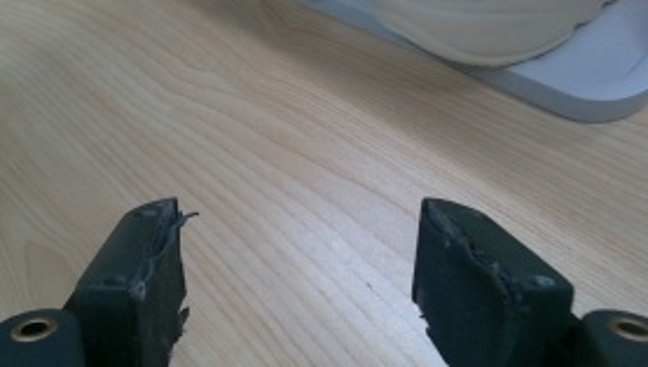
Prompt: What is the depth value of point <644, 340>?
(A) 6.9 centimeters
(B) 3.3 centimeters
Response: (A) 6.9 centimeters

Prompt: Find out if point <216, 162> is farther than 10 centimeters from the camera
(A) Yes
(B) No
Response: (A) Yes

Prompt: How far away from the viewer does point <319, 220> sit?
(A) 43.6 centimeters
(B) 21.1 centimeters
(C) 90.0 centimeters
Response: (B) 21.1 centimeters

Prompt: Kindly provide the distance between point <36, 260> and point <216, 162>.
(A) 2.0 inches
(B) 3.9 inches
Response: (B) 3.9 inches

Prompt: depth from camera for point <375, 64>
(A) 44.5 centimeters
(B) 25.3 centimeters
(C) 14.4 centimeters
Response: (B) 25.3 centimeters

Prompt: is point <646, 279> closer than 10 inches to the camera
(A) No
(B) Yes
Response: (B) Yes

